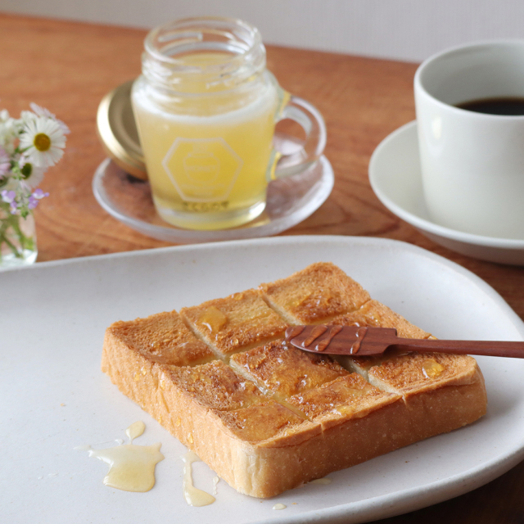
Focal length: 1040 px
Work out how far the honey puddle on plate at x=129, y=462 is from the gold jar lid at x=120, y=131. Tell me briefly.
Around 21.2 centimetres.
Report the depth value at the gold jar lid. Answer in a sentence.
The camera is 54.9 centimetres from the gold jar lid.
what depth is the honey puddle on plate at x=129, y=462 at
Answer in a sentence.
Its depth is about 39.6 centimetres.
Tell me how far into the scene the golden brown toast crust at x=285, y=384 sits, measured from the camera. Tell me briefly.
About 40.4 centimetres from the camera.
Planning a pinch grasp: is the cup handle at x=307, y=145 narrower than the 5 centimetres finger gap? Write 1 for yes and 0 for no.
1
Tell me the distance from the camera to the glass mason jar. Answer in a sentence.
Its depth is about 48.6 centimetres.
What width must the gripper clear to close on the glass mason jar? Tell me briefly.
8.4 centimetres
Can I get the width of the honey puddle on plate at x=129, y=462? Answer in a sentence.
That'd be about 3.3 centimetres.
